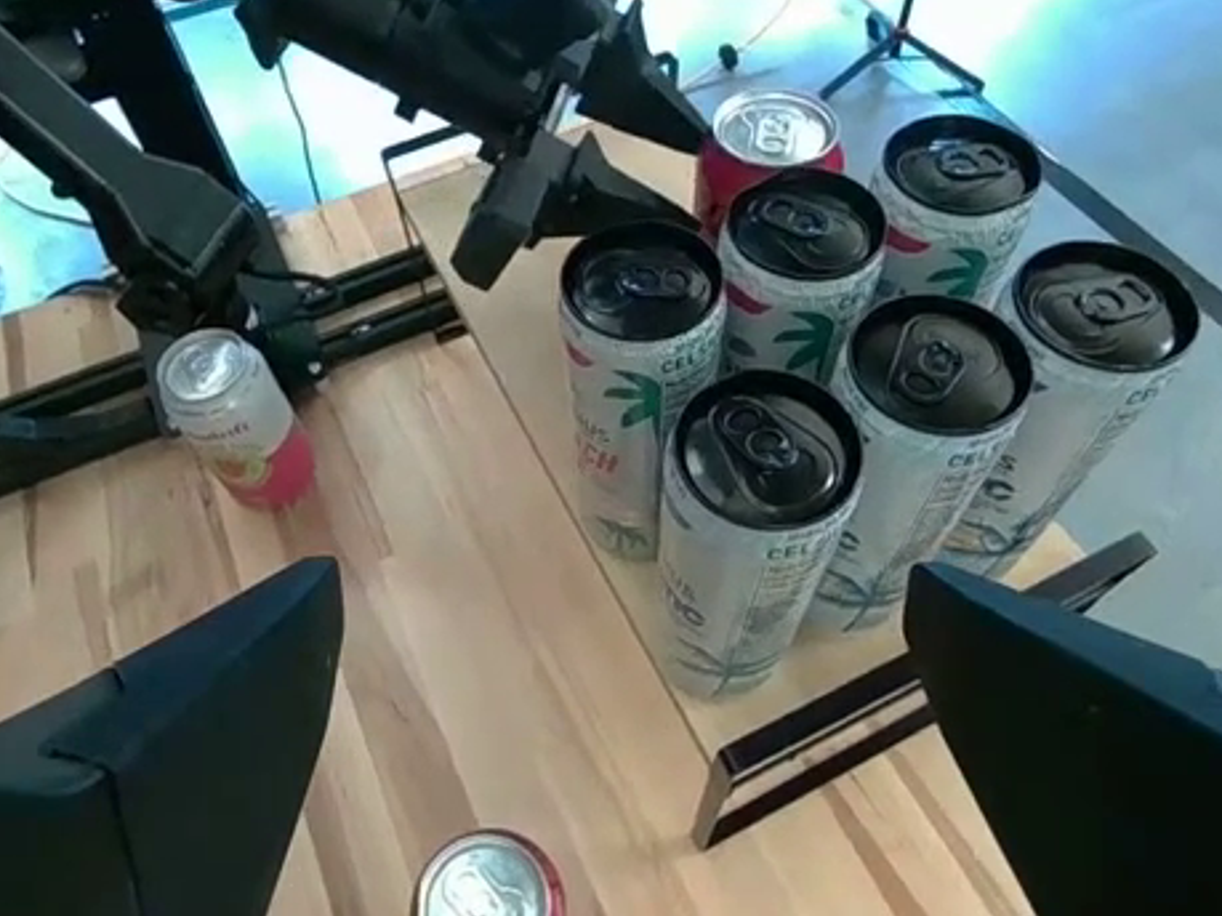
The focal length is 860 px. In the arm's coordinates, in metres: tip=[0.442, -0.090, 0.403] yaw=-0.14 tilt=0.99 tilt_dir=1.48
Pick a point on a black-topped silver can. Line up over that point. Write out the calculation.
Black-topped silver can: pixel (959, 174)
Going straight down, the gripper lands: below the image
Gap right in the image ≈ 0.121 m
Gap up in the image ≈ 0.207 m
Image right, in the arm's axes = (cos(yaw), sin(yaw)) = (cos(-0.14), sin(-0.14)) = (0.990, -0.140)
Image up, in the arm's axes = (-sin(yaw), cos(yaw)) = (0.140, 0.990)
Move = gap right × image right + gap up × image up = 0.121 × (0.990, -0.140) + 0.207 × (0.140, 0.990) = (0.149, 0.188) m
New position = tip + move = (0.442, -0.090) + (0.149, 0.188) = (0.591, 0.098) m
Distance to move = √(0.149² + 0.188²) = 0.240 m
Lined up already (within 0.02 m)? 0.240 ≥ 0.02, so no
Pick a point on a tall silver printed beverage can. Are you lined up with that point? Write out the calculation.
Tall silver printed beverage can: pixel (640, 272)
Going straight down, the gripper lands: below the image
Gap right in the image ≈ 0.006 m
Gap up in the image ≈ 0.170 m
Image right, in the arm's axes = (cos(yaw), sin(yaw)) = (cos(-0.14), sin(-0.14)) = (0.990, -0.140)
Image up, in the arm's axes = (-sin(yaw), cos(yaw)) = (0.140, 0.990)
Move = gap right × image right + gap up × image up = 0.006 × (0.990, -0.140) + 0.170 × (0.140, 0.990) = (0.030, 0.167) m
New position = tip + move = (0.442, -0.090) + (0.030, 0.167) = (0.472, 0.077) m
Distance to move = √(0.030² + 0.167²) = 0.170 m
Lined up (within 0.02 m)? 0.170 ≥ 0.02, so no
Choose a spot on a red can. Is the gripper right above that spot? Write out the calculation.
Red can: pixel (776, 126)
Going straight down, the gripper lands: below the image
Gap right in the image ≈ 0.072 m
Gap up in the image ≈ 0.287 m
Image right, in the arm's axes = (cos(yaw), sin(yaw)) = (cos(-0.14), sin(-0.14)) = (0.990, -0.140)
Image up, in the arm's axes = (-sin(yaw), cos(yaw)) = (0.140, 0.990)
Move = gap right × image right + gap up × image up = 0.072 × (0.990, -0.140) + 0.287 × (0.140, 0.990) = (0.111, 0.274) m
New position = tip + move = (0.442, -0.090) + (0.111, 0.274) = (0.553, 0.184) m
Distance to move = √(0.111² + 0.274²) = 0.296 m
Lined up (within 0.02 m)? 0.296 ≥ 0.02, so no
